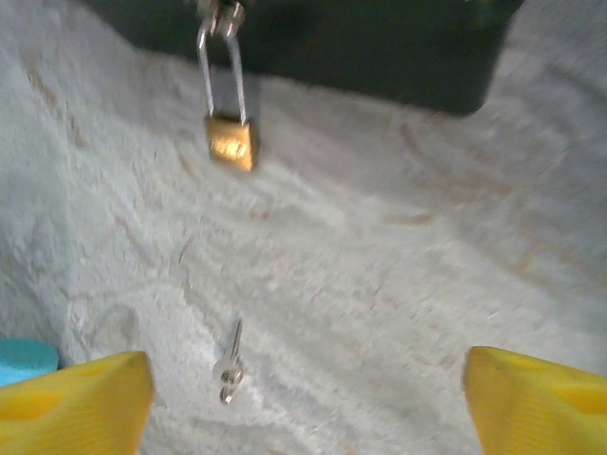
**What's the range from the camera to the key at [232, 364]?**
I'd estimate 0.196 m.

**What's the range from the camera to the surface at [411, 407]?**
I'd estimate 0.167 m.

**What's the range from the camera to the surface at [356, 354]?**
I'd estimate 0.178 m.

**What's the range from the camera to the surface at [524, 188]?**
I'd estimate 0.169 m.

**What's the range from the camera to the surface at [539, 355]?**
I'd estimate 0.156 m.

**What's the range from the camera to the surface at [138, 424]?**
I'd estimate 0.088 m.

